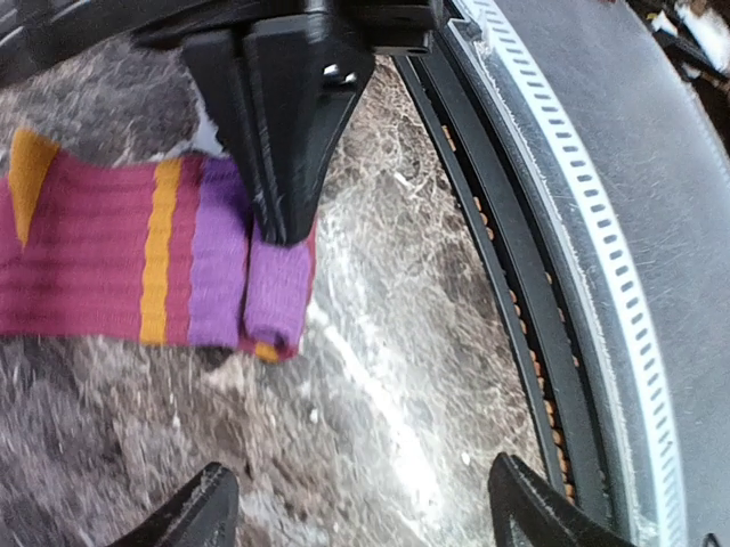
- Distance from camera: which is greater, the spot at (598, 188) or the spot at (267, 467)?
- The spot at (598, 188).
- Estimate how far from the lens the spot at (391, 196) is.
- 179 mm.
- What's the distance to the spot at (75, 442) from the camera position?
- 114 mm.
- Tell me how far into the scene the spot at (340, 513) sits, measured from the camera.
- 136 mm.
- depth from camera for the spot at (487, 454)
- 159 mm.
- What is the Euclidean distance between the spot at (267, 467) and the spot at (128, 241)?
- 102 mm.
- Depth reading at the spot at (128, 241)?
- 134 mm.
